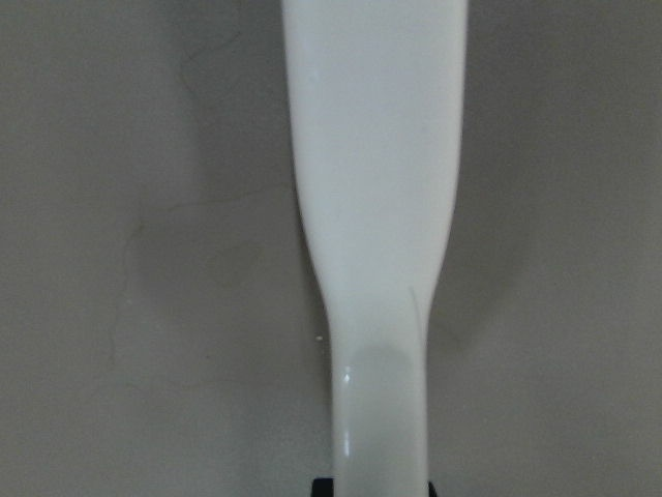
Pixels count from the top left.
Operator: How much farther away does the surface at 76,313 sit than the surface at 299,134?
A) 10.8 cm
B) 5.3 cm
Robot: B
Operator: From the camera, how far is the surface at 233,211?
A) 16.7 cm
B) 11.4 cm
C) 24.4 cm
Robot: A
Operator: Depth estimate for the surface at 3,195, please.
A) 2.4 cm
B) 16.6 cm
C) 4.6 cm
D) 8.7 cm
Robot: B
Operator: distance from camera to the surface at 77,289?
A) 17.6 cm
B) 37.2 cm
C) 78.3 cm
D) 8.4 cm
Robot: A
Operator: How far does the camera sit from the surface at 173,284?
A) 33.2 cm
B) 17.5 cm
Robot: B
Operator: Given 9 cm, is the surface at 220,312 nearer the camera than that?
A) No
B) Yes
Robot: A
